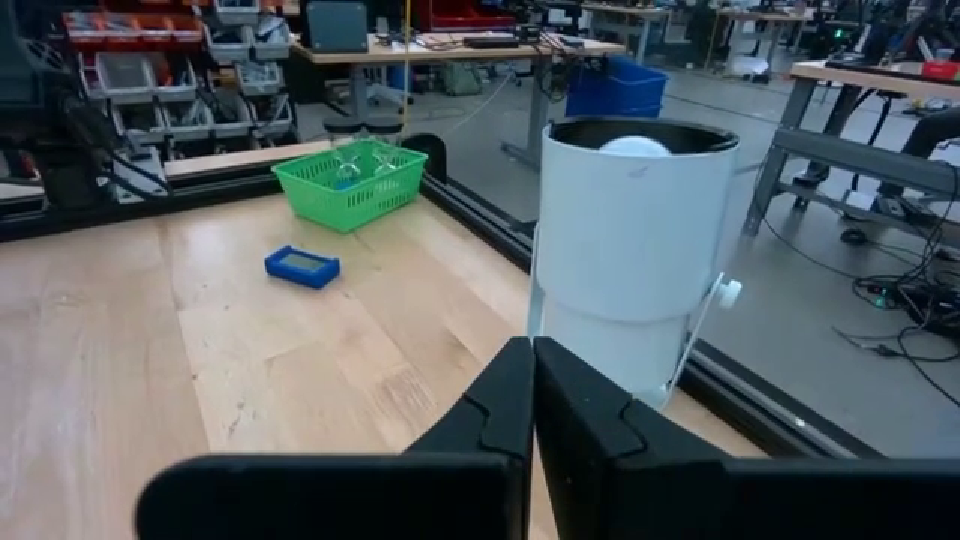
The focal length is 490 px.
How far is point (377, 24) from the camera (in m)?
2.50
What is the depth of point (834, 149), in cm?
205.0
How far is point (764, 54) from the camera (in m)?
5.03
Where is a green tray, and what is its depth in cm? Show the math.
Pixel: (332, 201)
Opposite edges: (290, 204), (424, 165)
Size in pixels = √((424 - 290)² + (204 - 165)²) = 140 px
Real size ≈ 16.2 cm
Depth = focal length × real size / size in pixels = 490 × 16.2 / 140 = 56.7 cm
